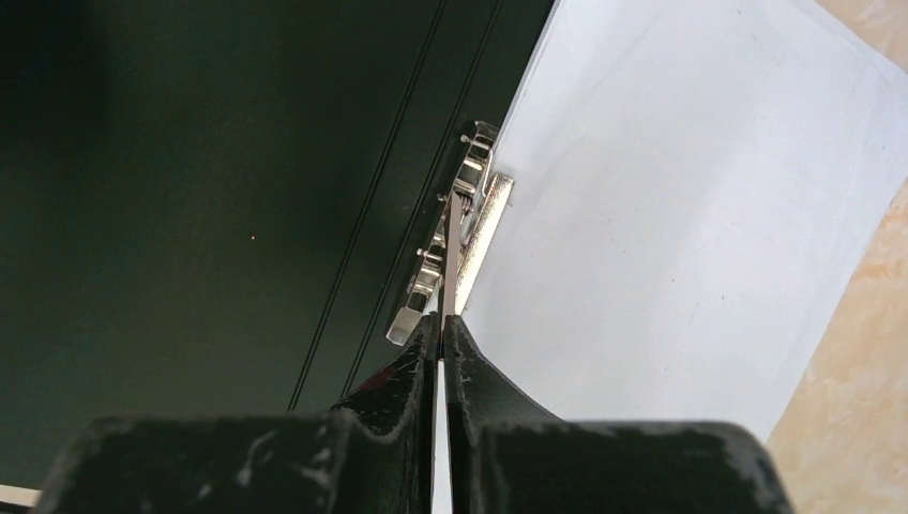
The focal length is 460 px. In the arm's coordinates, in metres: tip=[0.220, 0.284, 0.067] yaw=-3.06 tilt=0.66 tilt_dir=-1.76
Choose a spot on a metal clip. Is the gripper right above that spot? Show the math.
Metal clip: pixel (481, 186)
Spot straight below the gripper: (419, 281)
Offset right in the image ≈ 0.026 m
Offset up in the image ≈ 0.039 m
Image right, in the arm's axes = (cos(yaw), sin(yaw)) = (cos(-3.06), sin(-3.06)) = (-0.997, -0.082)
Image up, in the arm's axes = (-sin(yaw), cos(yaw)) = (0.082, -0.997)
Move = offset right × image right + offset up × image up = 0.026 × (-0.997, -0.082) + 0.039 × (0.082, -0.997) = (-0.023, -0.041) m
New position = tip + move = (0.220, 0.284) + (-0.023, -0.041) = (0.197, 0.243) m
Length of the move = √((-0.023)² + (-0.041)²) = 0.047 m
Lined up (within 0.02 m)? 0.047 ≥ 0.02, so no
